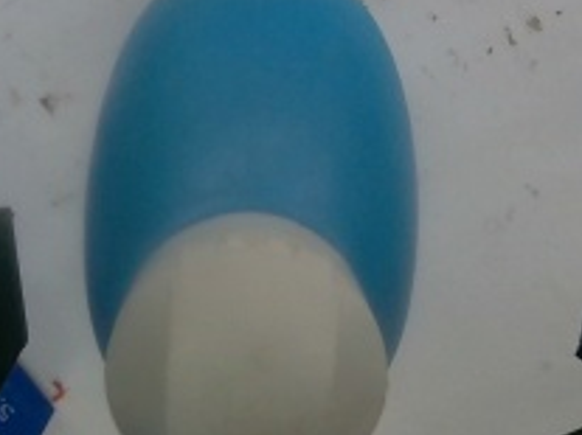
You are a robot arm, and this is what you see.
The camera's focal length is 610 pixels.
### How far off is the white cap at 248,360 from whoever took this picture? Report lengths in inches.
approx. 2.5 inches

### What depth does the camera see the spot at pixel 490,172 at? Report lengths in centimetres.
approx. 26.2 centimetres

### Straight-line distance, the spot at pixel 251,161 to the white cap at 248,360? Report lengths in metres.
approx. 0.027 metres

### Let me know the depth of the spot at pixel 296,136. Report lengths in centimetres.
approx. 8.2 centimetres

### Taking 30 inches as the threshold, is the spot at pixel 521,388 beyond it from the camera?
no

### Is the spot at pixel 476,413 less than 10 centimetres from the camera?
no

